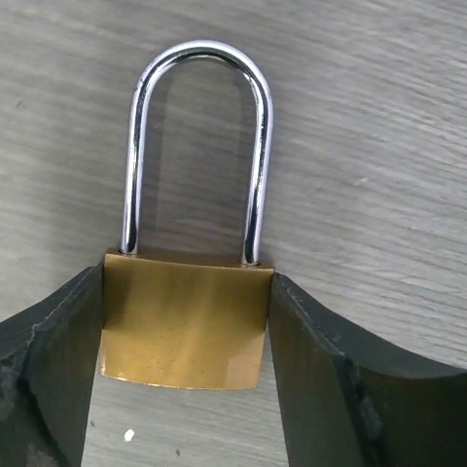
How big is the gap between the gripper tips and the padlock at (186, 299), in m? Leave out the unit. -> 0.014
